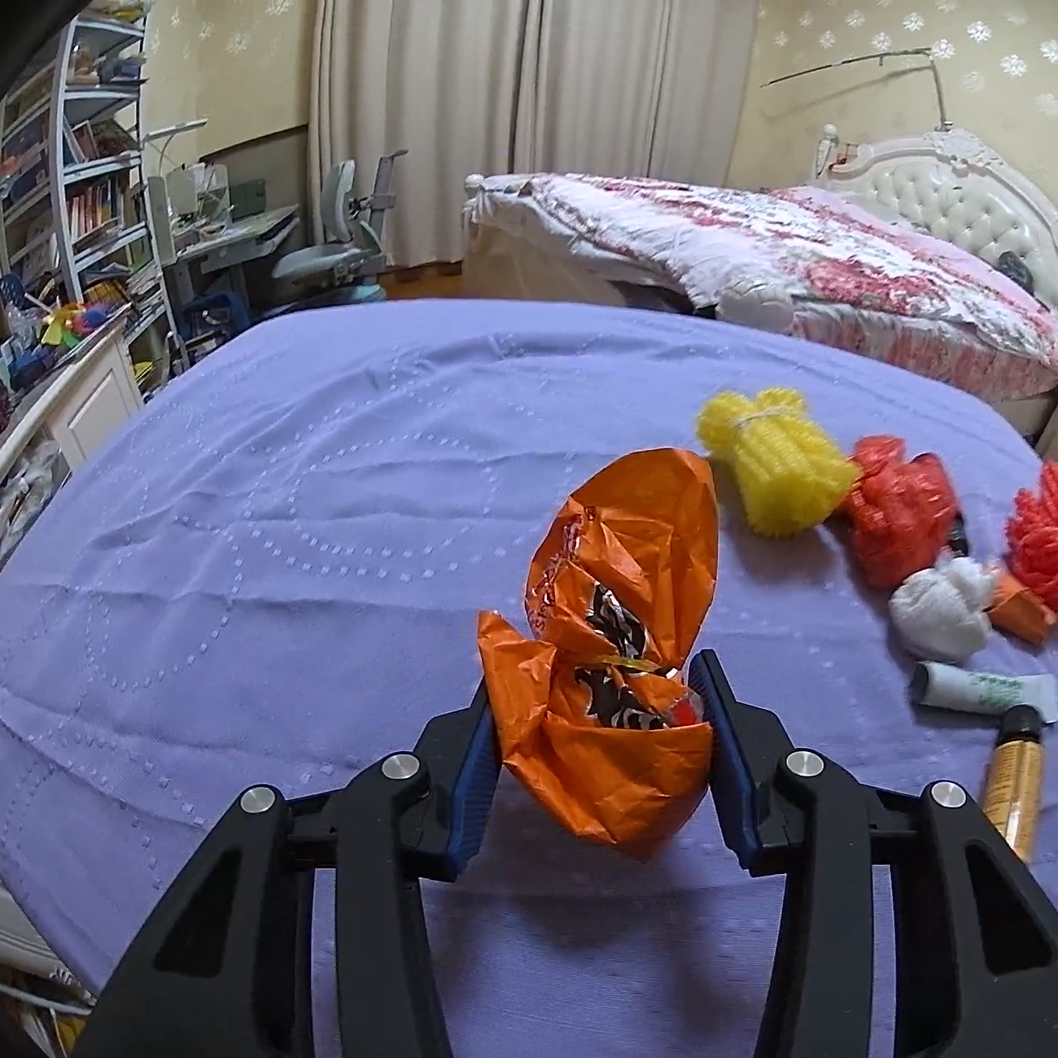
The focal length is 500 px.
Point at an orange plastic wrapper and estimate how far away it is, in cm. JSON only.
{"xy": [596, 714], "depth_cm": 9.7}
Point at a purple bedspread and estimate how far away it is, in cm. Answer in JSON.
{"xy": [252, 592], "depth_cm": 16.4}
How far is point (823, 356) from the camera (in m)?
0.37
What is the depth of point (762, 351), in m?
0.35
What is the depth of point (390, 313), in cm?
37.5
